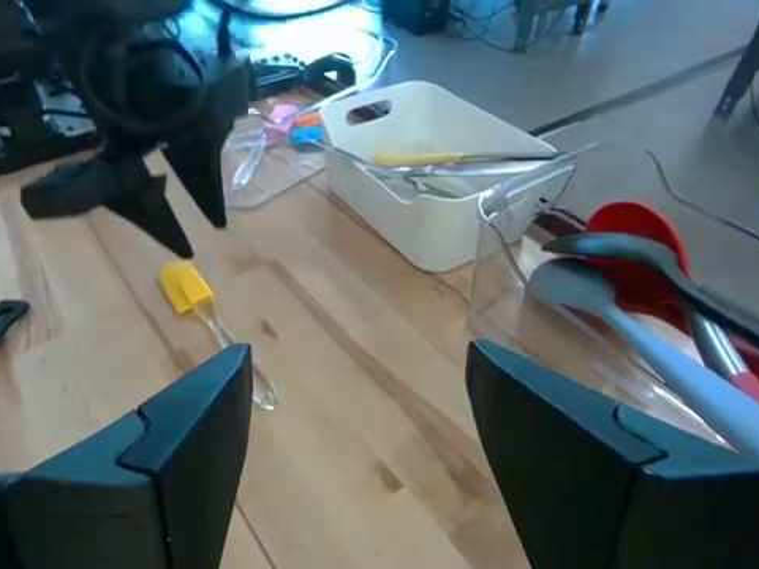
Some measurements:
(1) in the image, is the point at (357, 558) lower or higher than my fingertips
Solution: Lower.
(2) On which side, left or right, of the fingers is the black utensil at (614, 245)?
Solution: Right.
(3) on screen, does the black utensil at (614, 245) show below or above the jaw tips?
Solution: Above.
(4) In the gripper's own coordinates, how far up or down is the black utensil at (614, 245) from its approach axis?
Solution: Down 45 millimeters.
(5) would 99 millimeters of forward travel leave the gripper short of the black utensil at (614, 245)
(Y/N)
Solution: Y.
